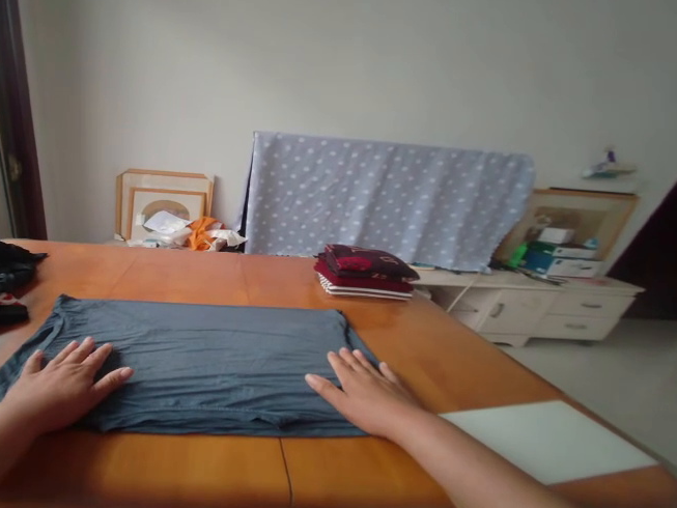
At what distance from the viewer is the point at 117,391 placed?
36.3 cm

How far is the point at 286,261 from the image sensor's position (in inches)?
40.57

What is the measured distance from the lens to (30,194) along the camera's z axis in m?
1.090

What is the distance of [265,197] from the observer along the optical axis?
4.777ft

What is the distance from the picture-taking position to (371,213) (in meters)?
1.732

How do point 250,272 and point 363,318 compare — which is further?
point 250,272

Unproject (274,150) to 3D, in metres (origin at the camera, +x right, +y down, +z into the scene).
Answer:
(-0.263, -0.591, 1.394)

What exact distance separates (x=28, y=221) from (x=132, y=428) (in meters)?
1.487

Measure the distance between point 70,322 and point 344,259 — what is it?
58.6 centimetres

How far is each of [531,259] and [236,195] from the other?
180.3 centimetres

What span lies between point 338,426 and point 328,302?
0.404 m

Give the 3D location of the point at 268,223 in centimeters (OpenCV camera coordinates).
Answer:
(-32.4, -19.6, 156.2)

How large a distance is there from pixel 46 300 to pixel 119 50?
1337 mm

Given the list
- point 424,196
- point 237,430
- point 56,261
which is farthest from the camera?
point 424,196

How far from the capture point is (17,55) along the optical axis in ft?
2.810

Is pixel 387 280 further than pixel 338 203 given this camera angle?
No

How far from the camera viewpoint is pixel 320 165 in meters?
1.501

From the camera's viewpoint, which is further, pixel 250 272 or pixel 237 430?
pixel 250 272

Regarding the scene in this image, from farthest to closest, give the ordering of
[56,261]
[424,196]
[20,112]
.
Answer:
[424,196]
[20,112]
[56,261]

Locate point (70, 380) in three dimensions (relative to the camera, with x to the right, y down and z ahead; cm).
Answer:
(-29.8, 19.7, 31.1)

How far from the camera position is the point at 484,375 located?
2.035ft

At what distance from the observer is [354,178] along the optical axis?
5.251 ft

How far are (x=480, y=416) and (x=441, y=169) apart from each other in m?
1.449
